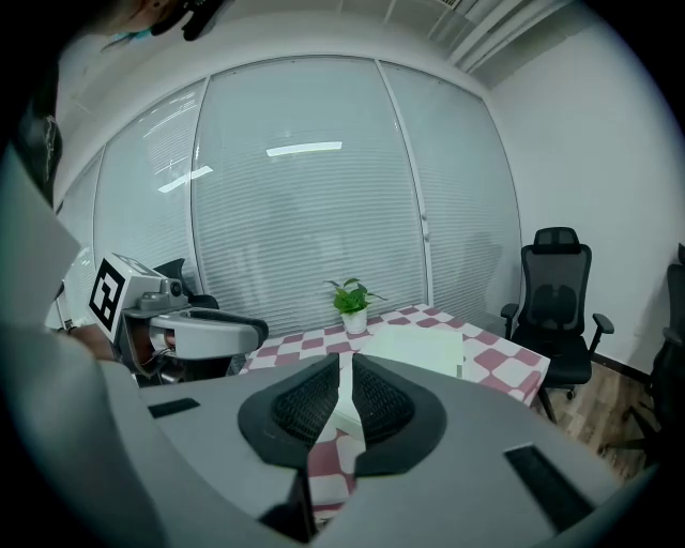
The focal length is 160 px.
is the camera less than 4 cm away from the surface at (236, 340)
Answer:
no
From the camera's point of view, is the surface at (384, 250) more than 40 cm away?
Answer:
yes
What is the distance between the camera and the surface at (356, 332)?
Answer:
61.0 cm
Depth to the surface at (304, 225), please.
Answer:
67.7 cm
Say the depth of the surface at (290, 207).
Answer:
65.6 cm
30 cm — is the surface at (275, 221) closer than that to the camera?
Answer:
no
